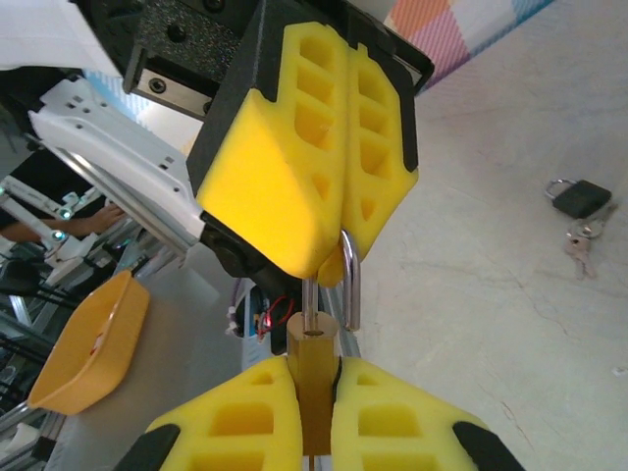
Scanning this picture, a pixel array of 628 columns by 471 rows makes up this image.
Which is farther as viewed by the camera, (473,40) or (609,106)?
(473,40)

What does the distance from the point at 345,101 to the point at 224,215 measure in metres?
0.041

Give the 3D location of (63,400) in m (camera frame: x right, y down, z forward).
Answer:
(-0.363, 0.242, 0.564)

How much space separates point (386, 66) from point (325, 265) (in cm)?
6.5

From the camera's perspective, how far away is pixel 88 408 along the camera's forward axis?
601mm

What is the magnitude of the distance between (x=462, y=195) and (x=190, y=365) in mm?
404

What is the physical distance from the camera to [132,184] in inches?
16.01

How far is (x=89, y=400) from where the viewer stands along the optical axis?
0.578 meters

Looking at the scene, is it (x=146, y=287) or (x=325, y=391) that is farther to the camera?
(x=146, y=287)

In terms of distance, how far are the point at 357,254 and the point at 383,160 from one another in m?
0.032

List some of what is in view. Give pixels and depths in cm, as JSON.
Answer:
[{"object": "orange bin", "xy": [86, 343], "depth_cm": 70.7}, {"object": "brass padlock", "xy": [317, 379], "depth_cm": 8.0}, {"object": "small black padlock", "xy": [581, 197], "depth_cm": 31.6}, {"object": "silver shackle", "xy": [351, 287], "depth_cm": 8.1}]

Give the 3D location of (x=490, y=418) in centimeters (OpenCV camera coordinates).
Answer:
(12.3, 12.4, 26.1)

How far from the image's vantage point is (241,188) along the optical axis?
3.47 inches

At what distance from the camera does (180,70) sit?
0.133 m

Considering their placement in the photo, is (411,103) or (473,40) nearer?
(411,103)

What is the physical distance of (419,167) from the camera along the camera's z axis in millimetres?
504

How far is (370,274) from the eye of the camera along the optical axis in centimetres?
42.5

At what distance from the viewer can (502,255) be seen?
340 millimetres
